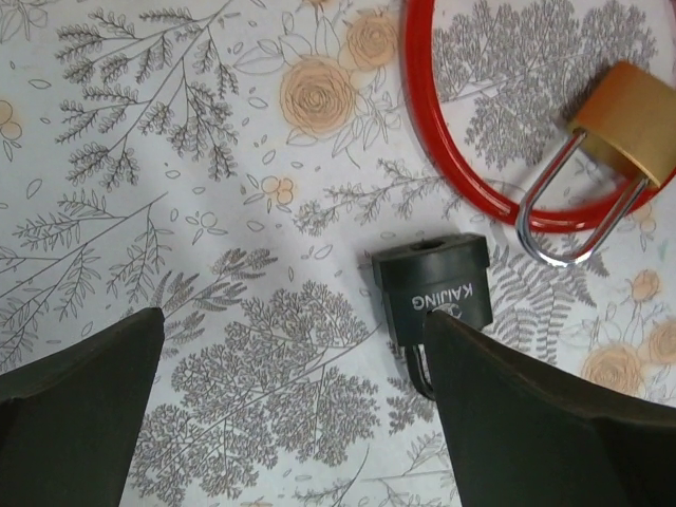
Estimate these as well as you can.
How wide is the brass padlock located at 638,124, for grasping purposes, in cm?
4.6 cm

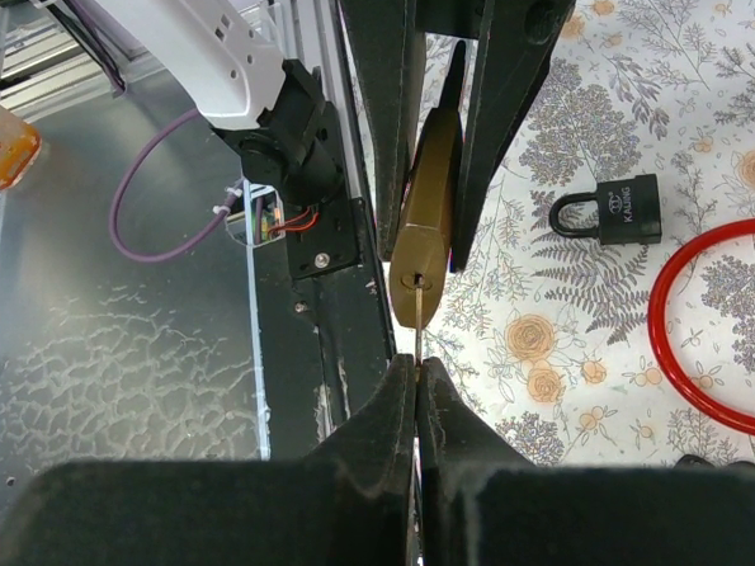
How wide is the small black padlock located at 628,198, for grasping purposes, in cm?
5.3 cm

